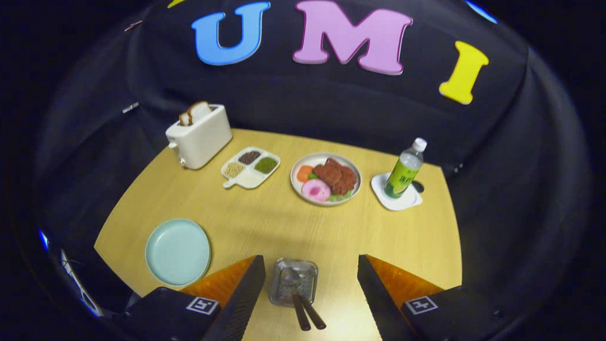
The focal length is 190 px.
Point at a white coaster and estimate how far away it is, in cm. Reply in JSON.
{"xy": [410, 200], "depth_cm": 48.6}
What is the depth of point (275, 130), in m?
0.747
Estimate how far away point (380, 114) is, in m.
0.593
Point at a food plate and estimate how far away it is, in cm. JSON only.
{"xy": [317, 192], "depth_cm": 50.4}
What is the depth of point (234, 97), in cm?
63.1
